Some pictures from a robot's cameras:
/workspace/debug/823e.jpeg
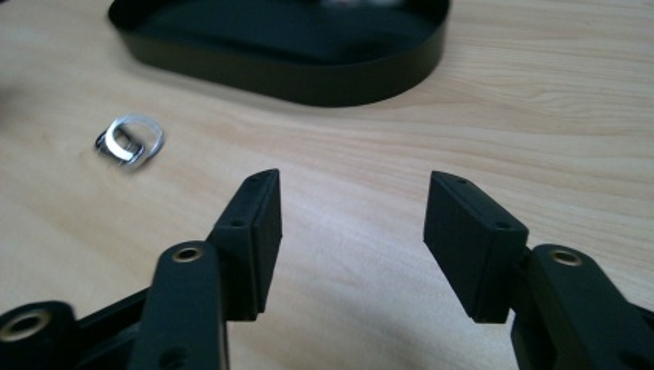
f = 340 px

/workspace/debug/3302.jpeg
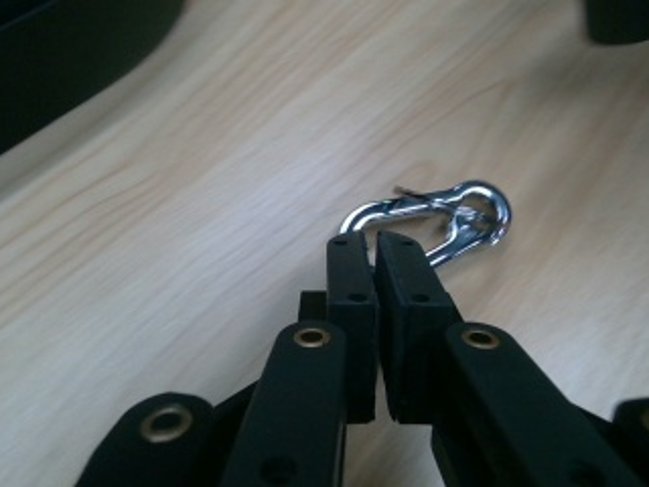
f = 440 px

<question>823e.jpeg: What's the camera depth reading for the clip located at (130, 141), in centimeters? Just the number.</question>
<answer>21.3</answer>
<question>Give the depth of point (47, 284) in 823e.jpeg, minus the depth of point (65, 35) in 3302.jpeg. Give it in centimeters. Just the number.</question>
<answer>3.9</answer>
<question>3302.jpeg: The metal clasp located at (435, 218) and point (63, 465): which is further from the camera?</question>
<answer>metal clasp located at (435, 218)</answer>
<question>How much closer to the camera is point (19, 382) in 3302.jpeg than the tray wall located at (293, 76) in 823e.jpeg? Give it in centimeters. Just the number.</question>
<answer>10.6</answer>
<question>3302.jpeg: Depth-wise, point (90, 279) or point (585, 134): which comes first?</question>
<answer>point (90, 279)</answer>
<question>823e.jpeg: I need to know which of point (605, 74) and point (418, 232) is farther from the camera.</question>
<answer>point (605, 74)</answer>
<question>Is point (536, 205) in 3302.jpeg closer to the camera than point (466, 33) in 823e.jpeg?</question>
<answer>yes</answer>
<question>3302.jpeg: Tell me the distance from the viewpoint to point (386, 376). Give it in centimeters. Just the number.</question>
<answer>7.9</answer>
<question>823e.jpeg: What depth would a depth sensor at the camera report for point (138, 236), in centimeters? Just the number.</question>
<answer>17.2</answer>
